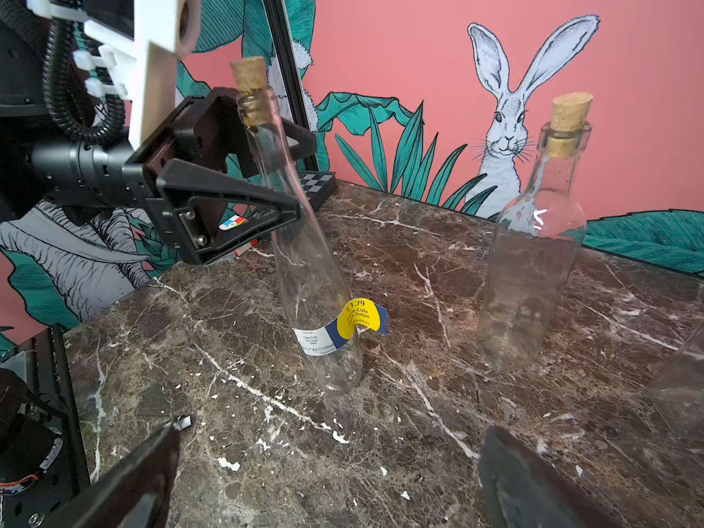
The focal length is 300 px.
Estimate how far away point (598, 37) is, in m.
0.373
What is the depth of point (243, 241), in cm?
20.7
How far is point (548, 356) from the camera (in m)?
0.359
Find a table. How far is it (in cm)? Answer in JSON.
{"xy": [411, 456], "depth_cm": 31.5}
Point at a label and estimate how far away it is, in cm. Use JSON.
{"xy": [347, 322], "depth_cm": 28.6}
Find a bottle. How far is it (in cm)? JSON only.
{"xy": [310, 293], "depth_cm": 25.2}
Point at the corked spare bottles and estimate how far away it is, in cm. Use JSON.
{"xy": [530, 256], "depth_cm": 24.9}
